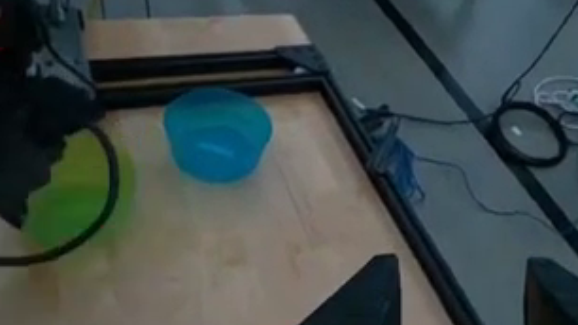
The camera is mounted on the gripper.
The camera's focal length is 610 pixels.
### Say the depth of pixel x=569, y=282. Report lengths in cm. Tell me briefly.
Roughly 8.4 cm.

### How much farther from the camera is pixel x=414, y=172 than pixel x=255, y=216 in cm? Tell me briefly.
About 119.4 cm.

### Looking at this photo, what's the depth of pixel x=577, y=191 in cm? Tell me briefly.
Roughly 188.5 cm.

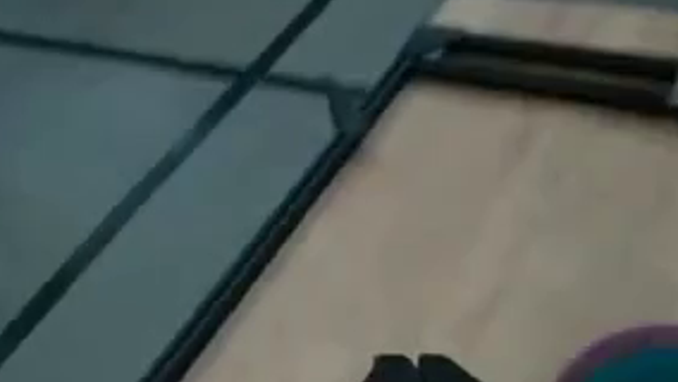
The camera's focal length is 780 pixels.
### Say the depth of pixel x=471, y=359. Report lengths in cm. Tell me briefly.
Roughly 60.2 cm.

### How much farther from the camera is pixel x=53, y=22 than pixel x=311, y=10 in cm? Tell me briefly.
About 43.6 cm.

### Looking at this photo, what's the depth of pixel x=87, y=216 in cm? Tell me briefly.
Roughly 200.1 cm.

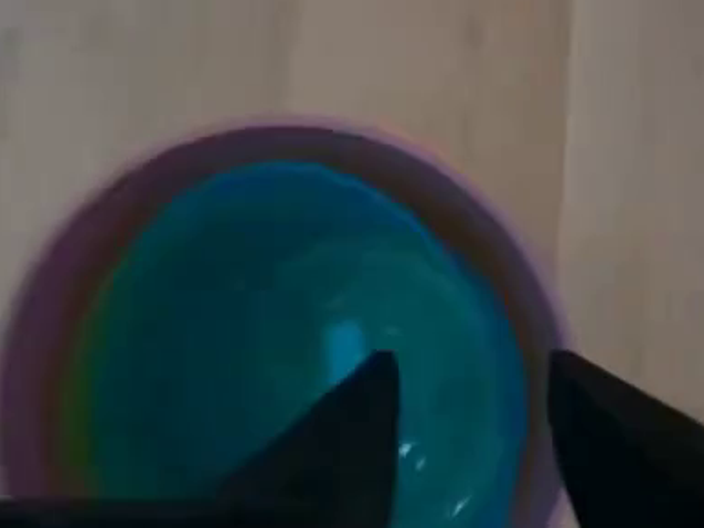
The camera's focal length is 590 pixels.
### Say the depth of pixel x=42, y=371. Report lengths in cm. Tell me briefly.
Roughly 16.3 cm.

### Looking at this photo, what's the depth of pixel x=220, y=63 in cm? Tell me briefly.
Roughly 28.9 cm.

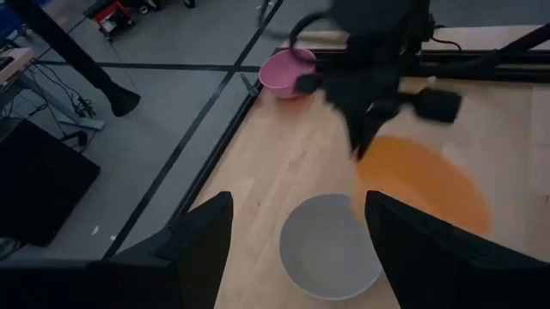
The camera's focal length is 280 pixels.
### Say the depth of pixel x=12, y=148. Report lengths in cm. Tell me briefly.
Roughly 154.6 cm.

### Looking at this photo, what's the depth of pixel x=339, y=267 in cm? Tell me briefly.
Roughly 47.6 cm.

